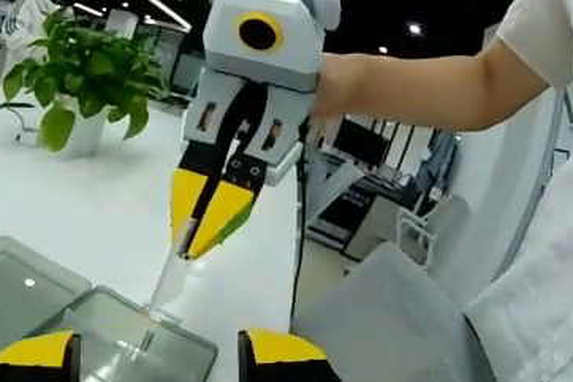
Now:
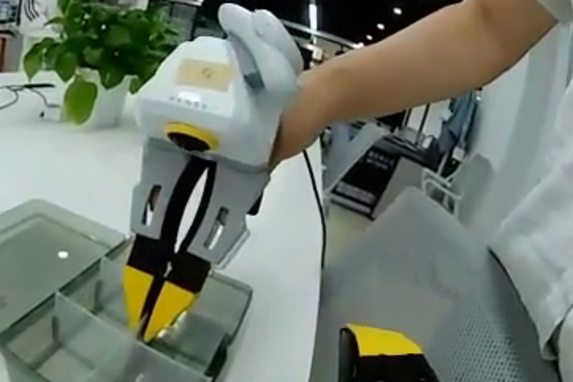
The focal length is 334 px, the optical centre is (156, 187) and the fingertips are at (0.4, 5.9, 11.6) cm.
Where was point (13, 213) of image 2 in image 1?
out of view
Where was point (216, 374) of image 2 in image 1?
out of view
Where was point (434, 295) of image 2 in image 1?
[404, 358]
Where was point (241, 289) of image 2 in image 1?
[206, 346]
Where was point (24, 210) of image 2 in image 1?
out of view
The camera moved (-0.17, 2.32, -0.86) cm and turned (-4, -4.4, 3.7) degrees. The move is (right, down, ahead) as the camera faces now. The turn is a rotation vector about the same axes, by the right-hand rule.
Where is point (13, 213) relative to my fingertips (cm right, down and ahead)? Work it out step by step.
In image 1: out of view, so can't triangulate
Estimated depth ≈ 30.7 cm
Right of the camera ≈ -14.0 cm
Down from the camera ≈ 2.5 cm
From the fingertips = (right, down, depth) − fingertips = (-14.0, 2.5, 30.7) − (0.4, 5.9, 11.6) = (-14.4, -3.4, 19.1) cm
Between the fingers? no
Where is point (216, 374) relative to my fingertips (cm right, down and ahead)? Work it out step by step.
In image 1: out of view, so can't triangulate
Estimated depth ≈ 18.7 cm
Right of the camera ≈ 3.8 cm
Down from the camera ≈ 12.0 cm
From the fingertips = (right, down, depth) − fingertips = (3.8, 12.0, 18.7) − (0.4, 5.9, 11.6) = (3.4, 6.1, 7.1) cm
Between the fingers? no
